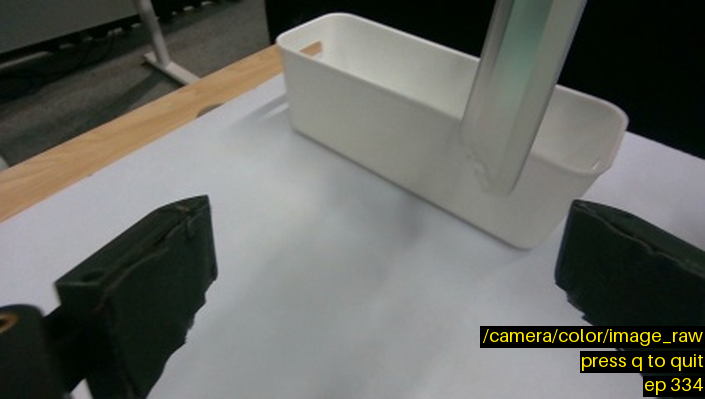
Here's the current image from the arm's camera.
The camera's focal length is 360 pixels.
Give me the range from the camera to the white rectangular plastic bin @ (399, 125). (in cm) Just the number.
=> 28.3
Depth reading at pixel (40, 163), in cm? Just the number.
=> 36.3
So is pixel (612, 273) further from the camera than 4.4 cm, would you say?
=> yes
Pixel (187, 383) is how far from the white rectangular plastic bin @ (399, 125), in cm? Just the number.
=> 22.6
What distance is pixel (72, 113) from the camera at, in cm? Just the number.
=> 144.0
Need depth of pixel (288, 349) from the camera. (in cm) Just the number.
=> 23.0
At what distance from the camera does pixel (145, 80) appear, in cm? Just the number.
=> 163.7
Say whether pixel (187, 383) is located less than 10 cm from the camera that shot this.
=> no
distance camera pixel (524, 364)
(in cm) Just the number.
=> 23.1
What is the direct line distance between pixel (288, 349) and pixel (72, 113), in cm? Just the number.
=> 168.5
